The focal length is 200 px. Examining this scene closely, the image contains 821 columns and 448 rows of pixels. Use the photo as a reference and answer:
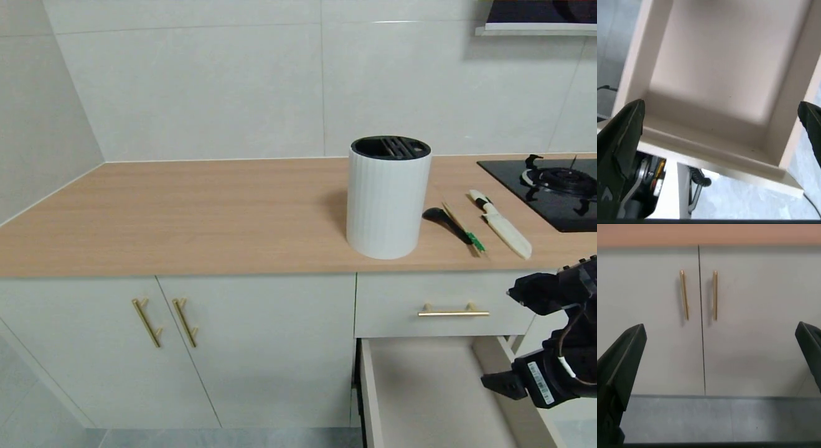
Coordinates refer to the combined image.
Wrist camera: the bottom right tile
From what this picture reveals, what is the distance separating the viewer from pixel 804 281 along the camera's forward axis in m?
0.511

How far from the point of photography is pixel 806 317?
23.30 inches

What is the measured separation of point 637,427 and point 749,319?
68.8 centimetres

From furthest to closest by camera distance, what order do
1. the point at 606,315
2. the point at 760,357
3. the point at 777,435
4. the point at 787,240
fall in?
the point at 777,435
the point at 760,357
the point at 606,315
the point at 787,240

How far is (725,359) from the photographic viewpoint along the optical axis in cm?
71.6

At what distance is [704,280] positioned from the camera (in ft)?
1.671

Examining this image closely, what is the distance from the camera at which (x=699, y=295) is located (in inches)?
21.20

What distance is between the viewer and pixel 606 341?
25.82 inches

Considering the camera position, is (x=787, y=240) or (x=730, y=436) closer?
(x=787, y=240)

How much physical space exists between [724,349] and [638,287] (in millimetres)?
331

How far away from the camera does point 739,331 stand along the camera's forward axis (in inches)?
24.71

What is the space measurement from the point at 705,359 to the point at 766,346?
0.212 m

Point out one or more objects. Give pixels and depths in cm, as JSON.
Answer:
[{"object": "cabinet doors", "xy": [770, 317], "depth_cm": 59.1}]

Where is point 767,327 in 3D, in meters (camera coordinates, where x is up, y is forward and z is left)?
(0.025, 0.617, -0.178)

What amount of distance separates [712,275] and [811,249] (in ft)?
0.764

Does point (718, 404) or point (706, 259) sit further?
point (718, 404)

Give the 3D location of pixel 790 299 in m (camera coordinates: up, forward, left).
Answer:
(0.100, 0.548, -0.221)

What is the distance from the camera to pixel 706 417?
90.7 centimetres
